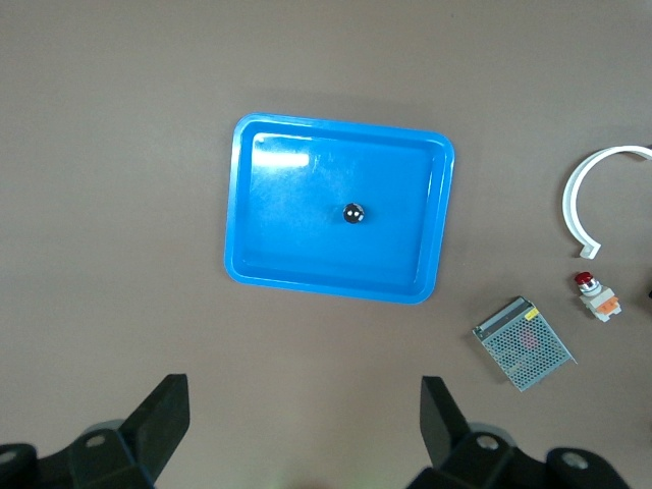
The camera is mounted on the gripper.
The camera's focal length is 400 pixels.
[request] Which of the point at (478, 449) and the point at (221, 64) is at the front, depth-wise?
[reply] the point at (478, 449)
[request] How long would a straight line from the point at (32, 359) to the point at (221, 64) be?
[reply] approx. 60.5 centimeters
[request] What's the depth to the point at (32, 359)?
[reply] approx. 69.1 centimeters
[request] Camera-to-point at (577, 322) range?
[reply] approx. 64.8 centimeters
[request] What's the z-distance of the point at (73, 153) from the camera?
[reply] approx. 63.4 centimeters
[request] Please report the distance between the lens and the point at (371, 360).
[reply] approx. 67.0 centimeters
